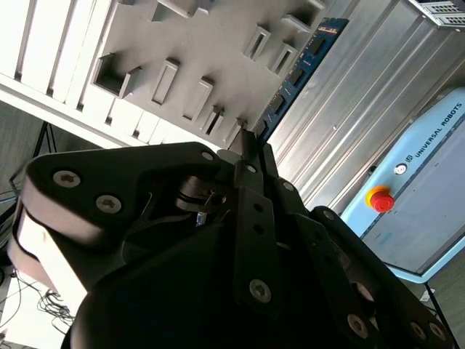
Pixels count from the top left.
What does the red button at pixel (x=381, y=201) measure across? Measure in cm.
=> 3.0
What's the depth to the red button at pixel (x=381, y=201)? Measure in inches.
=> 15.4
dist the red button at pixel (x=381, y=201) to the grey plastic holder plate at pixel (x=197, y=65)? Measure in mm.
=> 303
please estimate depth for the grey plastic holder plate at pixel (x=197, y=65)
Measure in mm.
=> 351
